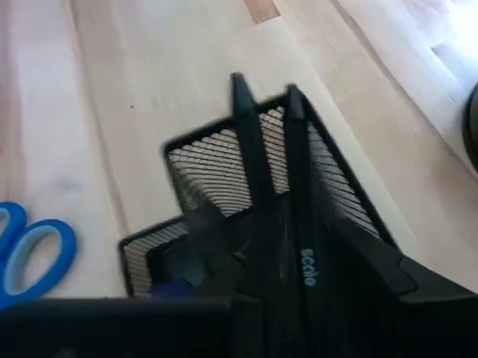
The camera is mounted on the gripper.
1. What's the sideways correction so the jaws line up with the scissors, in inches? Tell me briefly.
Roughly 6.8 inches to the left.
2. Quick one: in the hand's frame, is the scissors up or down from the tool line, and how far, in inches? Tell me briefly.
A correction of 2.8 inches down.
3. How far ahead of your fingertips is the scissors, counting only the way the gripper faces, in inches? Tell me briefly.
Roughly 2.1 inches.
